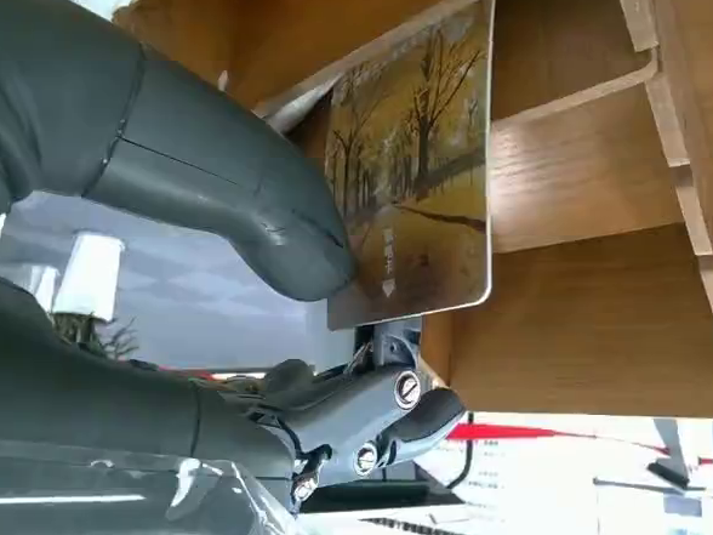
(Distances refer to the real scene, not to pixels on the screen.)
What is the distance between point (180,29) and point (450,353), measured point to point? 0.151m
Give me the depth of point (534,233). 0.200m
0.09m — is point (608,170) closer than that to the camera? No
